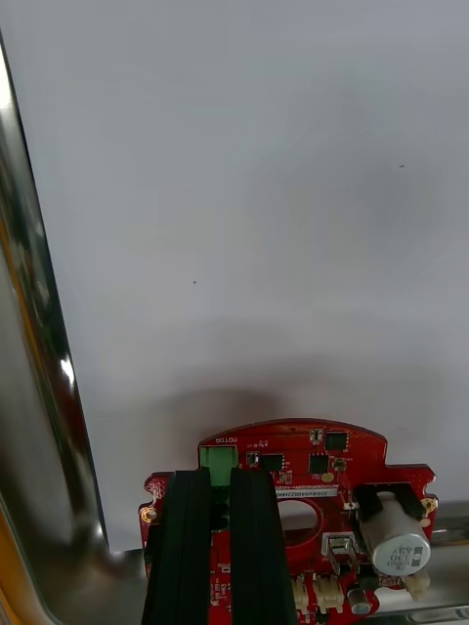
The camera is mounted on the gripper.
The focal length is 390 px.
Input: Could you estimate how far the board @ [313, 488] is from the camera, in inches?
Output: 4.9
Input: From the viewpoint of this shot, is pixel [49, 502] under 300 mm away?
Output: Yes
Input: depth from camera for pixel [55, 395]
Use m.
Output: 0.120
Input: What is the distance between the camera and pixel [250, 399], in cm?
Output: 13.1
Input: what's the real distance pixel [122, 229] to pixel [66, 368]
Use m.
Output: 0.048
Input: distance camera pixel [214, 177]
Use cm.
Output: 9.9
